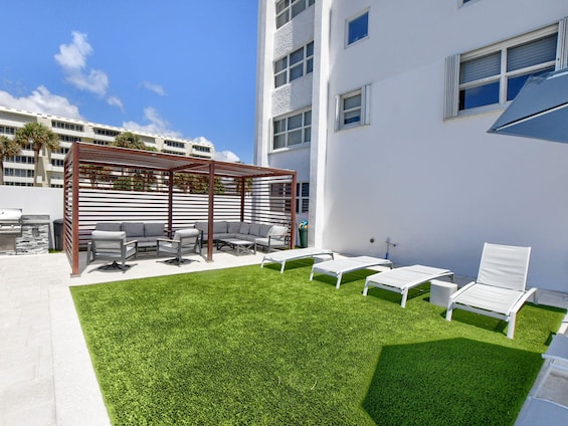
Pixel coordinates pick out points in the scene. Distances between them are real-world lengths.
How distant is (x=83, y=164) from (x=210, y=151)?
68.4m

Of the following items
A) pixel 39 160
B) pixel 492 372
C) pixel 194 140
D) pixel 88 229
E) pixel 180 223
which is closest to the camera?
pixel 492 372

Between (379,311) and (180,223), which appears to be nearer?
(379,311)

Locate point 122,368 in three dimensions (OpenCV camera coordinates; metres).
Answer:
(-1.74, 1.66, 3.22)

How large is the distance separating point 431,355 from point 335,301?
2.14 metres

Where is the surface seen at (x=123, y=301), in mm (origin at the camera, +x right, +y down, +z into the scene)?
(-2864, 1581, 5335)

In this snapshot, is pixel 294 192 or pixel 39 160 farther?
pixel 39 160

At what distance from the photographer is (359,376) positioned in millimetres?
3194

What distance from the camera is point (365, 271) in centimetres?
849

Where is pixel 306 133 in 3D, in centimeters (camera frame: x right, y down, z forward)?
(93, -343, 1316)

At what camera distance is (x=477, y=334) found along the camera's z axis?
444cm

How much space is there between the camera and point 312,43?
42.6ft

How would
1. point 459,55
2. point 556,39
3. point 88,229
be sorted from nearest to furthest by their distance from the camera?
point 556,39, point 459,55, point 88,229

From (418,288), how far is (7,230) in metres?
11.5

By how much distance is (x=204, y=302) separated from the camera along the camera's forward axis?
5.43 metres

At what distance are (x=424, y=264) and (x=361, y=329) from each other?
5.28 m

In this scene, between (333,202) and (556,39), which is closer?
(556,39)

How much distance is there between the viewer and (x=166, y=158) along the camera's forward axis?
29.4ft

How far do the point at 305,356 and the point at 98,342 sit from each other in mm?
2616

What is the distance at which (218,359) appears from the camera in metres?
3.46

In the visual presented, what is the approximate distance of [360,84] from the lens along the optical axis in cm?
1058

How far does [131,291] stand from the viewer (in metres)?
5.95

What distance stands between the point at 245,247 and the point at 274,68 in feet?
29.4
